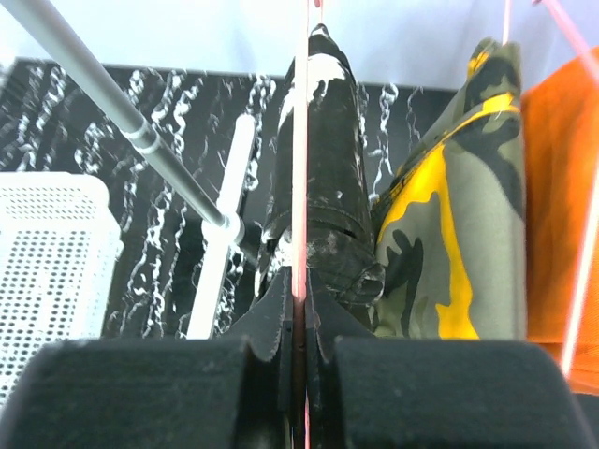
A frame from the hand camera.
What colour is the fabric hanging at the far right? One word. orange
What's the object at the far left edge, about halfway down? plastic basket with holes
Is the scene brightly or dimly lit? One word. brightly
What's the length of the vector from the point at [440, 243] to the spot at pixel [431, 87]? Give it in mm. Close to 392 millimetres.
